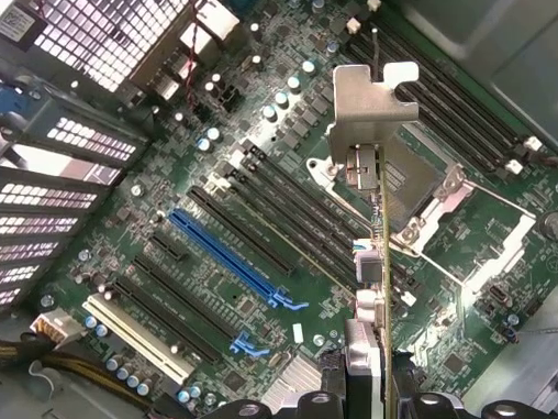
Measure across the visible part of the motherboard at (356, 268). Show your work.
Actual span ≈ 29.4 cm
Opposite edges: (153, 116), (486, 366)
Span in the image = √((486 - 153)² + (366 - 116)²) = 416 px
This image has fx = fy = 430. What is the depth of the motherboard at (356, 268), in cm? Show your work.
Distance from the camera = focal length × actual span / span in the image = 430 × 29.4 / 416 = 30.4 cm
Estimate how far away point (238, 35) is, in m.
0.28
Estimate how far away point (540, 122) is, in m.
0.29
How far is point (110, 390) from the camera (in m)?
0.29
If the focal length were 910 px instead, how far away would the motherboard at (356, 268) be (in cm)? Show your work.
Distance from the camera = focal length × actual span / span in the image = 910 × 29.4 / 416 = 64.3 cm
